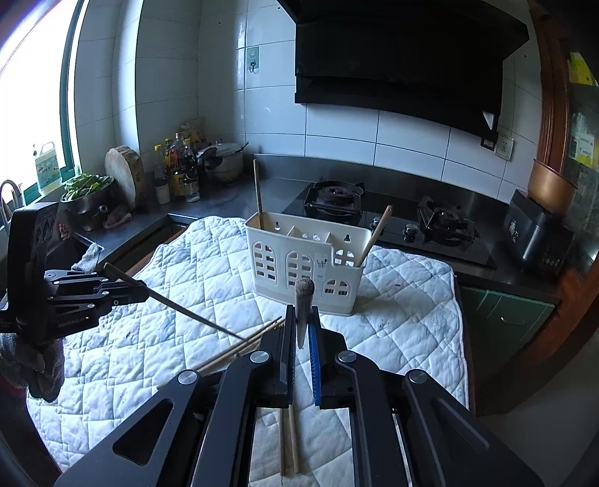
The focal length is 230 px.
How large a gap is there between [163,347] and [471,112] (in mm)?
1217

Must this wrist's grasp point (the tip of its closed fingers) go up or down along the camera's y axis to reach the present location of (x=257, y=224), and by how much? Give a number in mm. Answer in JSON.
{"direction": "up", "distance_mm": 89}

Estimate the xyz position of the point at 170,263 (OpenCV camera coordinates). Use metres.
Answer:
(-0.311, 0.021, 0.499)

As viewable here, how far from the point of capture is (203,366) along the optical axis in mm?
292

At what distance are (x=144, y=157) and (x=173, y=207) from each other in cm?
33.2

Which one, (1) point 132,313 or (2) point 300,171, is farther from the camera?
(2) point 300,171

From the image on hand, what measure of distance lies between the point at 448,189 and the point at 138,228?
1.289 m

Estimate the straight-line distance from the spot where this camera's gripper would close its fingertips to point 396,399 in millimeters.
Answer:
77

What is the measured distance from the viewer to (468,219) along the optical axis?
2.194 feet

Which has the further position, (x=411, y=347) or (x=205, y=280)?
(x=205, y=280)

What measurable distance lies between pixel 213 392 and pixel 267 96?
1.182m

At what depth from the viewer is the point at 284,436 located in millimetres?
221

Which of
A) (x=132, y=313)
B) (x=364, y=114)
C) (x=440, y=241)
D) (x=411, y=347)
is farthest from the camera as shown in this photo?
(x=364, y=114)

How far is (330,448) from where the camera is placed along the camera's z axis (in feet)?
0.675

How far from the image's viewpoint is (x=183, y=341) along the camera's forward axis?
1.079ft

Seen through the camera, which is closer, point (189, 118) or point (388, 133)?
point (388, 133)

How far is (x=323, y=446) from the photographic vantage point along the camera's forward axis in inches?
8.22

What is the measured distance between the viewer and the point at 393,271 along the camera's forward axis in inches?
19.10

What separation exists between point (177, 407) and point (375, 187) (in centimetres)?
106.6

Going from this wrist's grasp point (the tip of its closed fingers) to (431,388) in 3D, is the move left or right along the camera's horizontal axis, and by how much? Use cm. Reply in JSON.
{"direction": "right", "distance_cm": 4.0}

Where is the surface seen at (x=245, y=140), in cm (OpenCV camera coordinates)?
(-27.7, -60.0, 108.4)

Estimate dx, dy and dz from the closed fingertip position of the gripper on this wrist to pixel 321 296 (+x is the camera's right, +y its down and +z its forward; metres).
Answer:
(0.036, 0.032, 0.247)

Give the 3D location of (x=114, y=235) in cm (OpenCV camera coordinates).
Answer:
(-68.4, -7.4, 65.4)

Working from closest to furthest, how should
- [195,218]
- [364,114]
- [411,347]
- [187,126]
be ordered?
[411,347] → [195,218] → [364,114] → [187,126]

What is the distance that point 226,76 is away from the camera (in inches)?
35.34

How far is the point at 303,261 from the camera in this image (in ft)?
1.132

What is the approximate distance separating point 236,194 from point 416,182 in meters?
0.787
